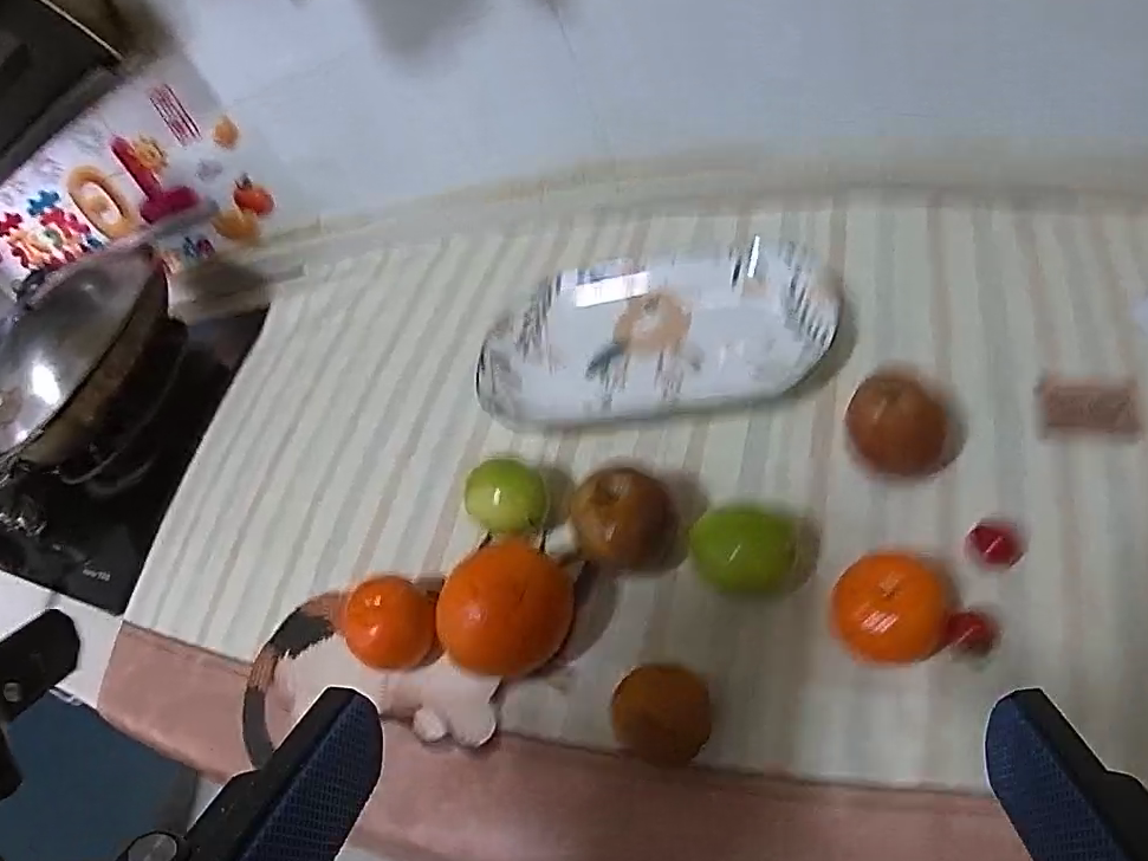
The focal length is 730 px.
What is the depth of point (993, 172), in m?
0.55
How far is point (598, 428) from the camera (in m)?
0.53
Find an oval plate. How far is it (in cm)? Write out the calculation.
Pixel: (718, 324)
Endpoints: (477, 363), (839, 307)
Size in pixels = sqrt((839 - 477)^2 + (363 - 307)^2) = 366 px
Real size: about 28.0 cm
Distance from the camera = focal length * real size / size in pixels = 730 * 28.0 / 366 = 55.8 cm
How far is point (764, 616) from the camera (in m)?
0.42
